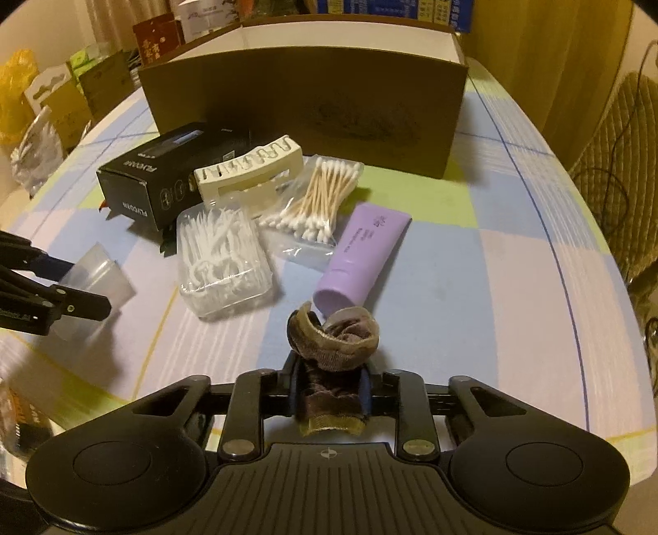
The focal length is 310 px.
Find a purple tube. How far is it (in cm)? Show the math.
Pixel: (373, 229)
Endpoints: (335, 248), (379, 273)
Apparent span = √((379 - 335)² + (273 - 248)²) = 51 px
Physical span ≈ 3.2 cm
Distance from the camera = focal length · physical span / apparent span = 310 · 3.2 / 51 = 19.5 cm
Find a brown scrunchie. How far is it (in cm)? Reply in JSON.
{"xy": [334, 350], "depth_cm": 10.2}
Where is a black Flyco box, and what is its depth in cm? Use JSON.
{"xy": [149, 182], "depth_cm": 18.2}
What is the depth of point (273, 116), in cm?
26.2
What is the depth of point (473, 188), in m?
0.262
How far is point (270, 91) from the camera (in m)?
0.238
